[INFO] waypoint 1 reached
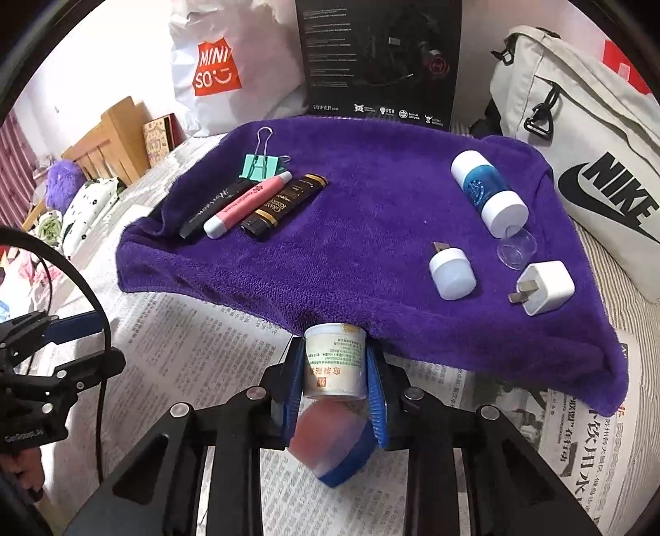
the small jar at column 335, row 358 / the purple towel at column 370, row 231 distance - 0.101 m
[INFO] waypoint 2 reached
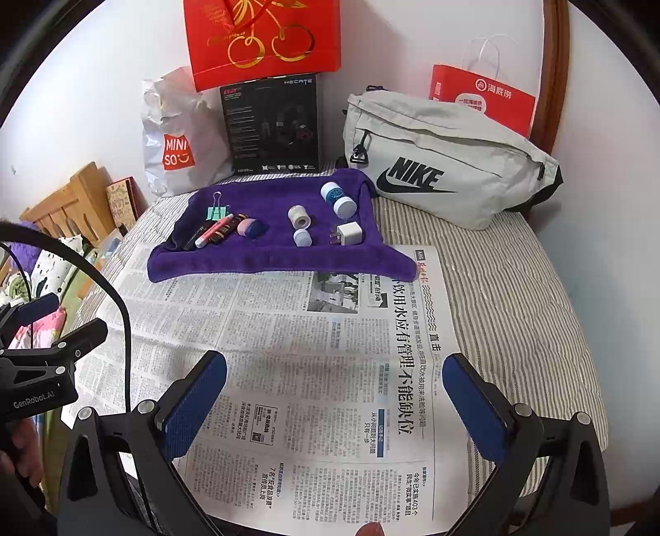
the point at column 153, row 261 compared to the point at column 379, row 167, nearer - The point at column 153, row 261
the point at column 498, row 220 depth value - 0.432 m
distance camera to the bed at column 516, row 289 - 0.315 m
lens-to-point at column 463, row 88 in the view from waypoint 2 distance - 0.348 m
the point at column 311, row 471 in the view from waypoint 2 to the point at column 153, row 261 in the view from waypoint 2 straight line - 0.359 m
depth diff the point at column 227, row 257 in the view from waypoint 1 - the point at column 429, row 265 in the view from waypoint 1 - 0.028 m
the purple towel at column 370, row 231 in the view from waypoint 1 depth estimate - 0.172 m
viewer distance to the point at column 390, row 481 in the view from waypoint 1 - 0.090 m
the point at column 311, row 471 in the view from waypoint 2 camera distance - 0.181 m
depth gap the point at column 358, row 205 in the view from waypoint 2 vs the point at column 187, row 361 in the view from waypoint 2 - 0.181 m
